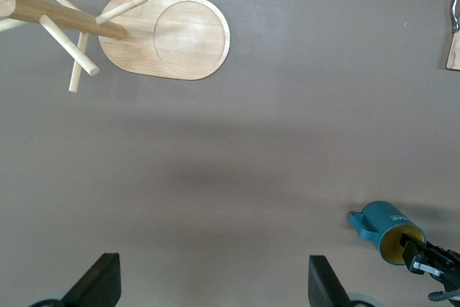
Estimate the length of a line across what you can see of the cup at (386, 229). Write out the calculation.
True size ≈ 7.6 cm
Endpoints: (373, 244), (402, 213)
Apparent size = √((402 − 373)² + (244 − 213)²) = 42 px
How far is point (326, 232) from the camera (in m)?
0.63
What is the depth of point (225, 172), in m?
0.60
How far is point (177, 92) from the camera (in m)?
0.56
